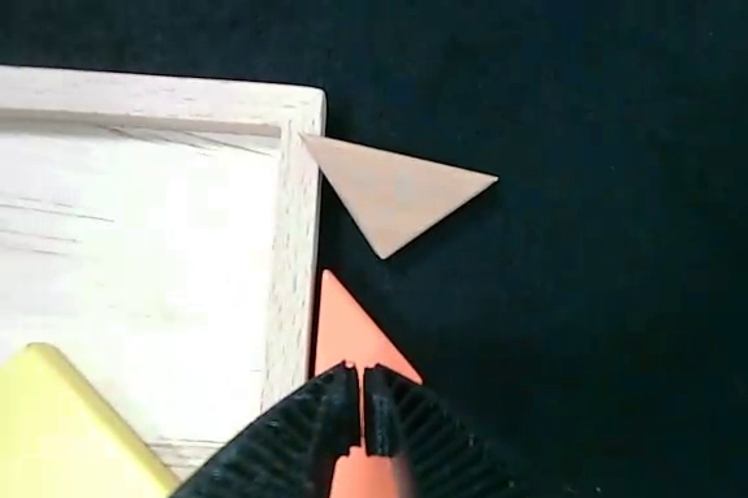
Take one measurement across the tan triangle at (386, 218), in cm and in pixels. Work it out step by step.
Real size ≈ 2.6 cm
Edge pixels: (378, 254), (401, 154)
Size in the image = √((401 - 378)² + (254 - 154)²) = 103 px
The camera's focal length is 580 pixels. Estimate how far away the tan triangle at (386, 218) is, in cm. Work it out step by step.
Distance from the camera = focal length × real size / size in the image = 580 × 2.6 / 103 = 14.6 cm
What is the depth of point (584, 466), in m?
0.15
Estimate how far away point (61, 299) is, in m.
0.14
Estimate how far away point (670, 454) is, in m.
0.15
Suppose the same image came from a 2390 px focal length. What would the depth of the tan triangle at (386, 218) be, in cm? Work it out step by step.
Distance from the camera = focal length × real size / size in the image = 2390 × 2.6 / 103 = 60.3 cm
